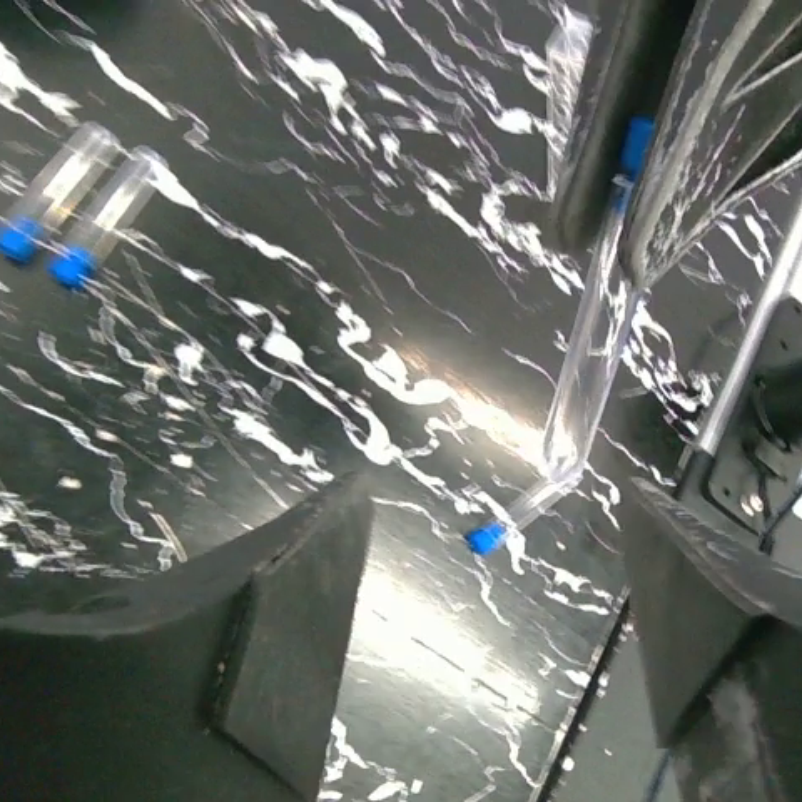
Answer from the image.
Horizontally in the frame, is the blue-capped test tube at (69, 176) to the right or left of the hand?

left

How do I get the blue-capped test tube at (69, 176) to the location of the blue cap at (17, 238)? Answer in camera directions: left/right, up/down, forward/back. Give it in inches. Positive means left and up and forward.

[0.3, -1.6, -1.1]

